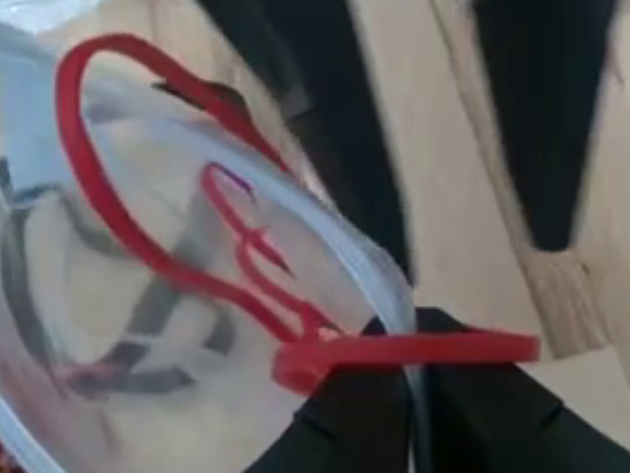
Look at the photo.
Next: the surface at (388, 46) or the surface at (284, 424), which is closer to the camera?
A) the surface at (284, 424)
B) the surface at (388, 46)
A
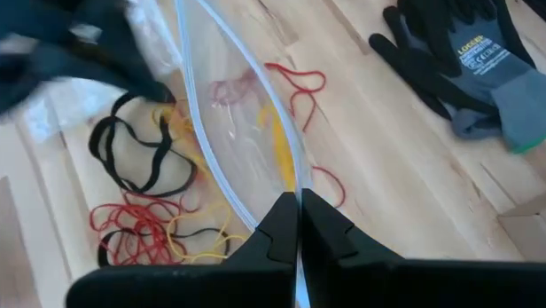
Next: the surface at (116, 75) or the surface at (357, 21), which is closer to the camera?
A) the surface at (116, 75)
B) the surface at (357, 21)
A
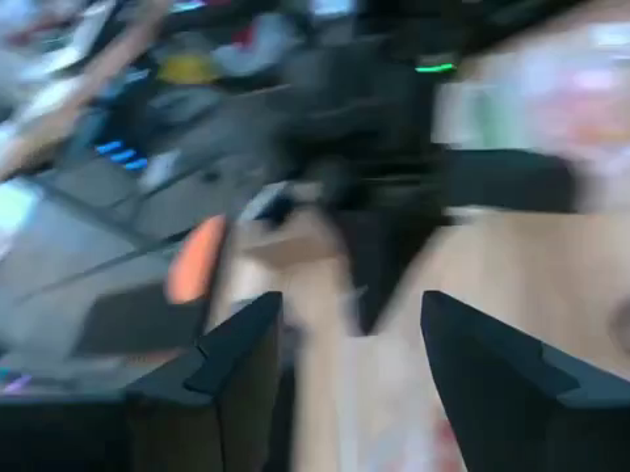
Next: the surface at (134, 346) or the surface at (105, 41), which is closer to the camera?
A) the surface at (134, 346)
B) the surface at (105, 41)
B
